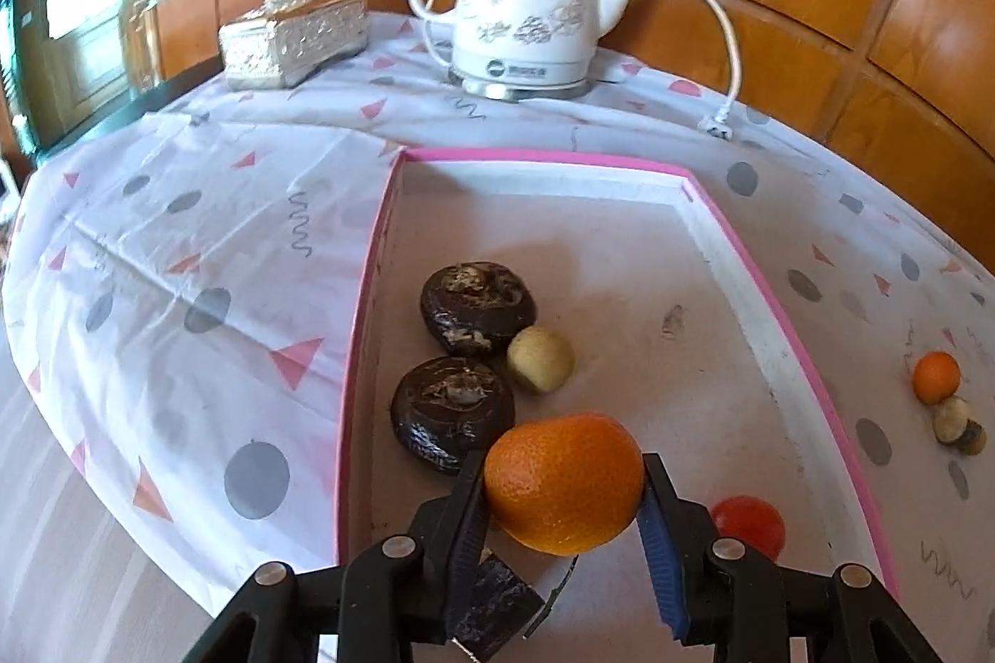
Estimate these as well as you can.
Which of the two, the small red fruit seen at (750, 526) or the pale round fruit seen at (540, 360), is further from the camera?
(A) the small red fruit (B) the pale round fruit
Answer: B
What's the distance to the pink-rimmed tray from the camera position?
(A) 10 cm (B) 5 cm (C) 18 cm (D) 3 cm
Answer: C
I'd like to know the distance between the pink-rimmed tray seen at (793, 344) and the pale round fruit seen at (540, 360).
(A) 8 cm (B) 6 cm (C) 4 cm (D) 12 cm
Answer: D
